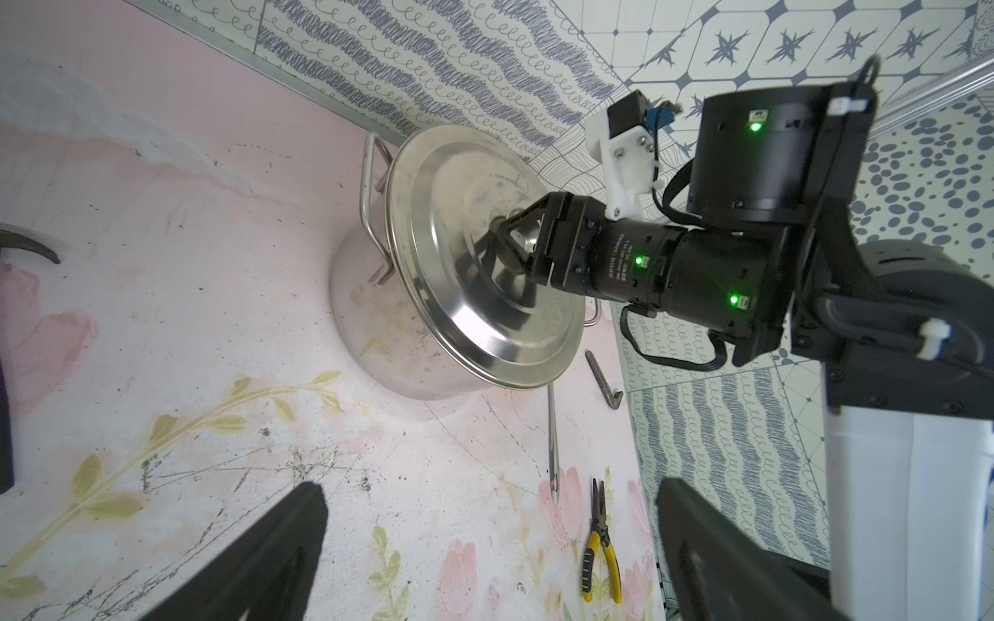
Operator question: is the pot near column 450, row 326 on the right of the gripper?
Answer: no
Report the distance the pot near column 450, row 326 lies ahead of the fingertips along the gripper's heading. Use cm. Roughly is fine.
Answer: Approximately 18 cm.
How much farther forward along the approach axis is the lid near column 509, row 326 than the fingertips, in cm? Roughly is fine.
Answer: 21 cm ahead.
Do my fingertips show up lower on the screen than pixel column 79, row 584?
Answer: No.
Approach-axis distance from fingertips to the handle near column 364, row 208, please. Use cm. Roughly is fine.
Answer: Something like 19 cm.
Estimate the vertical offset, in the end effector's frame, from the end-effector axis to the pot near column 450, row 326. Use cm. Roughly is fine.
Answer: It's 6 cm down.
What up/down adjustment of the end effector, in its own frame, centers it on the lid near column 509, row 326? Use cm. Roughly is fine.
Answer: Shift 7 cm down.
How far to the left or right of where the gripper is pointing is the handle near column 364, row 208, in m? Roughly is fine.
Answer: Roughly 0.09 m to the left.
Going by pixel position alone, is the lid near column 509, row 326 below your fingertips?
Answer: No.
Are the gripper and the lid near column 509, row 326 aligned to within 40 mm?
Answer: no
